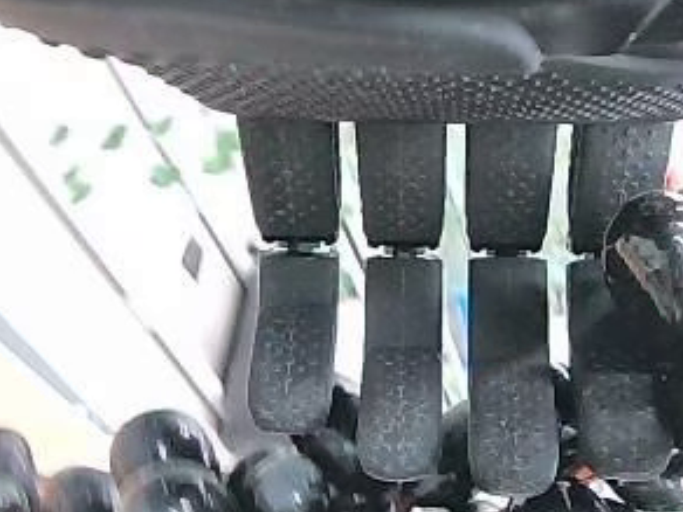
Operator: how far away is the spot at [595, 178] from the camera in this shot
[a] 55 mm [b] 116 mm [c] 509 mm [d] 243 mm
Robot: b
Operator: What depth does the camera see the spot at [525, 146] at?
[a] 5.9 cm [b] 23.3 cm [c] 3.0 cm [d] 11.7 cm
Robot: d
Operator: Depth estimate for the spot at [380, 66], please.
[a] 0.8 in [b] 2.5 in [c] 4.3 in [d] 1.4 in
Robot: b
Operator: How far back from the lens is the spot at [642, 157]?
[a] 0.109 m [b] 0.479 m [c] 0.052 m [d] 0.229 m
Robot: a
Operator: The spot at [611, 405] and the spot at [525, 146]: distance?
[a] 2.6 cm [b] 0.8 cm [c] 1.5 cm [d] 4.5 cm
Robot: d
